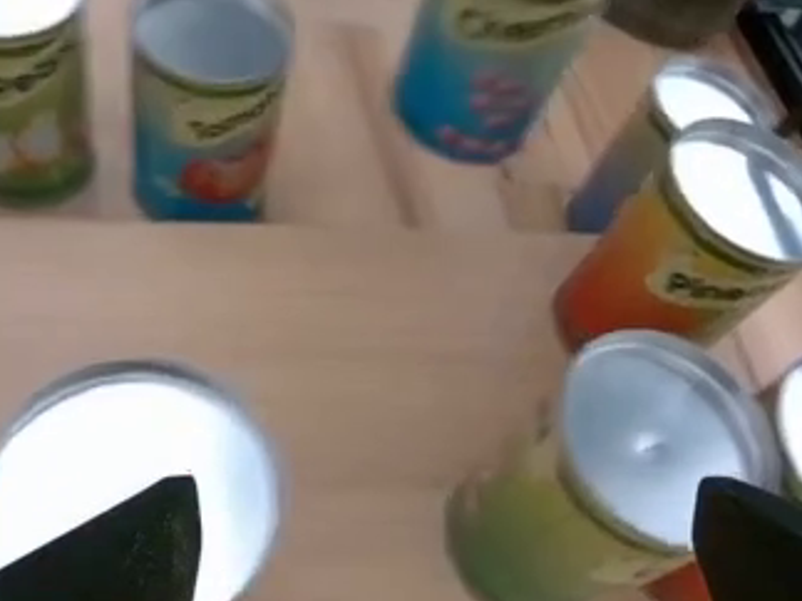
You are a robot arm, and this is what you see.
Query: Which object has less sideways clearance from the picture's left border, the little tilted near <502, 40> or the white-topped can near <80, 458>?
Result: The white-topped can.
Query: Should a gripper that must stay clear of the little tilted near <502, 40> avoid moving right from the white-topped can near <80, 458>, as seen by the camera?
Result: Yes.
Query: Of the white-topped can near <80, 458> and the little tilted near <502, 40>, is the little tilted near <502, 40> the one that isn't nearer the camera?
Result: Yes.
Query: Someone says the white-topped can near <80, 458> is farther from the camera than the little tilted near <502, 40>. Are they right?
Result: No.
